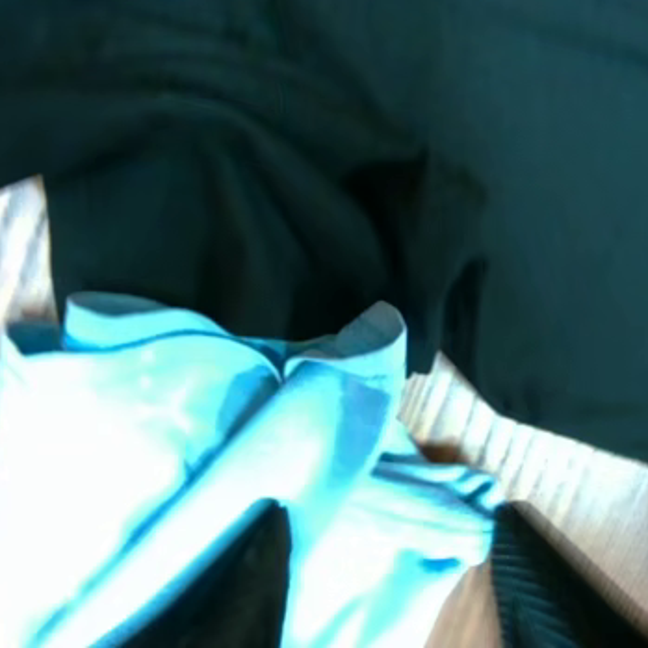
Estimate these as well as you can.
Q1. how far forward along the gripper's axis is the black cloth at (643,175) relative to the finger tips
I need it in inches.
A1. 6 in forward.

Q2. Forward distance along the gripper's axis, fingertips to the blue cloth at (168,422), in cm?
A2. Looks like 9 cm.

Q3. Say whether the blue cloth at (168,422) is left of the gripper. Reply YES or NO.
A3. YES.

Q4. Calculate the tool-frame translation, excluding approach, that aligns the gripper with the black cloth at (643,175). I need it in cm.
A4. It's 10 cm right and 2 cm up.

